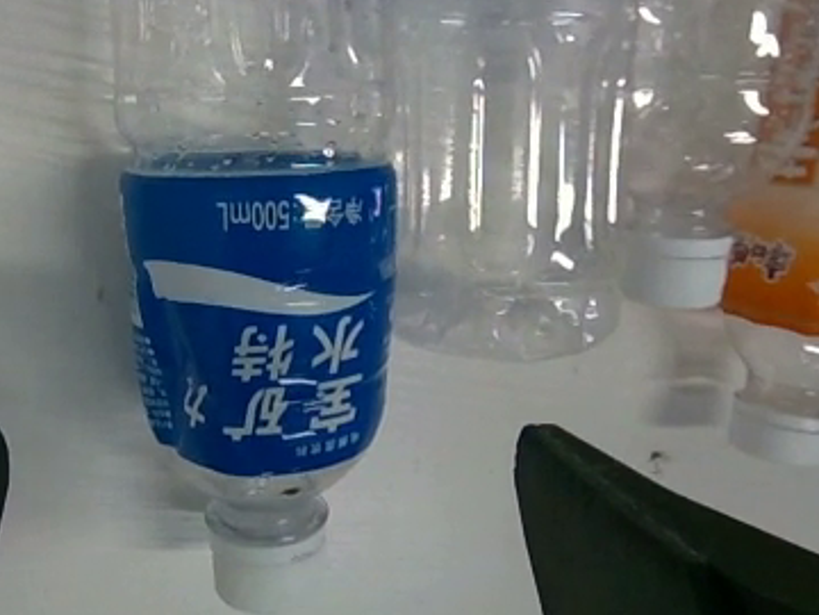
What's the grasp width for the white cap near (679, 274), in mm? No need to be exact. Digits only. 27
